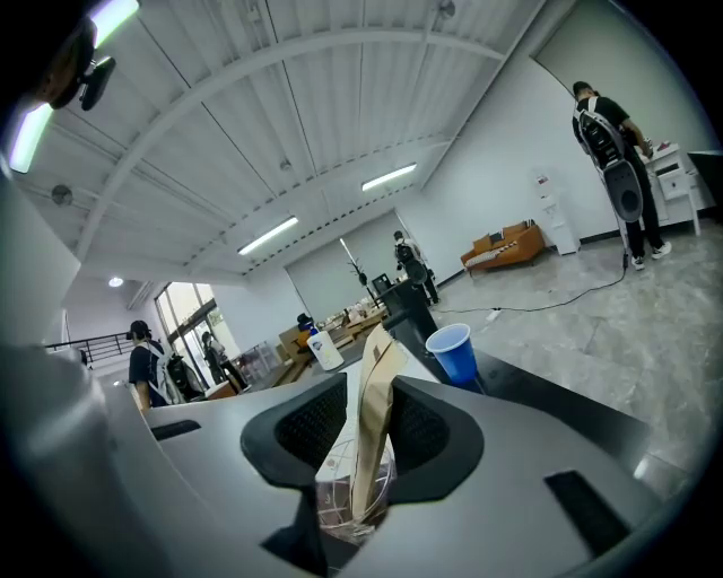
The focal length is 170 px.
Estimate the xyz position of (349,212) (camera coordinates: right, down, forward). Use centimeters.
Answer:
(-34.9, -205.7, 428.6)

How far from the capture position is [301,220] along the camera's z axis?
3.416m

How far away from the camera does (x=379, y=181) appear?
8.937 ft

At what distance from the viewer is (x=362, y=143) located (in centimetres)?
211.3

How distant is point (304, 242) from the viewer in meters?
4.371

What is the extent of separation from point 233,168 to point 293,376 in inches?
146.82

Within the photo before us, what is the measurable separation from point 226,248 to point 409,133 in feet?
12.175

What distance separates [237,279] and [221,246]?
1837 mm

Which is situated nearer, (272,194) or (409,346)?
(409,346)

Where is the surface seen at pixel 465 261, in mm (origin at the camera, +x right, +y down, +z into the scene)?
(2340, -654, 3498)

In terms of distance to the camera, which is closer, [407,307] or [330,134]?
[407,307]

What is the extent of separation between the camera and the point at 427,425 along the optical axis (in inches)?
2.88

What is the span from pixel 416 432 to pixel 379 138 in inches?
125.60

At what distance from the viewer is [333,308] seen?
15.050 feet

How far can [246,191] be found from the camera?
6.145 ft

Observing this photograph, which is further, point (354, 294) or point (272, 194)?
point (354, 294)

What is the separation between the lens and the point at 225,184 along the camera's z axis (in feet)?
5.088

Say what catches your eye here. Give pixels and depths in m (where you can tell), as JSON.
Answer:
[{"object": "white soap bottle", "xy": [325, 350], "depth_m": 0.586}, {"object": "blue cup", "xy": [454, 352], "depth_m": 0.224}, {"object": "clear glass cup", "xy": [340, 508]}, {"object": "tan toothbrush package", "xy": [373, 429]}]
